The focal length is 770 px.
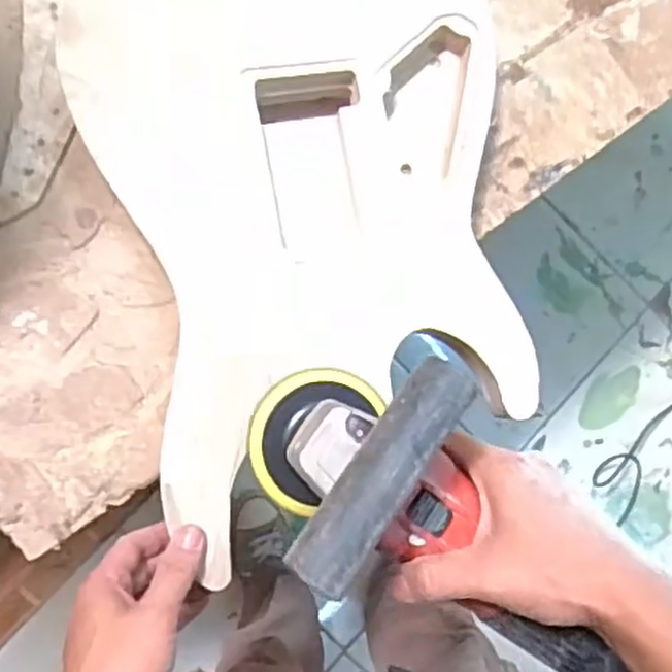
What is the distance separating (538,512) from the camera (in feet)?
1.342

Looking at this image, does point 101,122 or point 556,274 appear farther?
point 556,274

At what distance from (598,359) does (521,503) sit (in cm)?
98.0

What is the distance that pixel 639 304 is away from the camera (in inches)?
52.79

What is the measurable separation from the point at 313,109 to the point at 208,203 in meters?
0.101

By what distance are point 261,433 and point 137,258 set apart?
6.45 inches

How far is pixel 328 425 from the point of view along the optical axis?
0.438m

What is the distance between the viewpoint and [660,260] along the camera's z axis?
1.368 meters

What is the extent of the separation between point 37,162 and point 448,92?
303mm

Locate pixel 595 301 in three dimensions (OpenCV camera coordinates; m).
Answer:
(0.453, -0.060, 1.331)

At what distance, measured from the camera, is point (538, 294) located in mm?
1335

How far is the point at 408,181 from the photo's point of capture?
555mm

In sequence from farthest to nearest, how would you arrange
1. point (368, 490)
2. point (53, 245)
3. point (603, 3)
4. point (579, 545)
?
point (603, 3)
point (53, 245)
point (579, 545)
point (368, 490)

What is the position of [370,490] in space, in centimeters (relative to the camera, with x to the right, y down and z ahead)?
(1.6, 7.1, 35.8)

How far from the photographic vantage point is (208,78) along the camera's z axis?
53.0cm

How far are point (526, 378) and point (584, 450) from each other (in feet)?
2.674

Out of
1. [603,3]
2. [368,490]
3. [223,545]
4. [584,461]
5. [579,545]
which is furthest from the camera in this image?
[584,461]

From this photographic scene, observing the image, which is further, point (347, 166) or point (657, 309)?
point (657, 309)

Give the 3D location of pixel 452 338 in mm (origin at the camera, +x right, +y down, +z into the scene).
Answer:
(82, 2, 537)

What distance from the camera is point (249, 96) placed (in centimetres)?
53.4

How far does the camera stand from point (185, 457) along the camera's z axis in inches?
19.92

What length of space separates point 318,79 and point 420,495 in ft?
0.986

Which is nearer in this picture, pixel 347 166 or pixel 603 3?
pixel 347 166
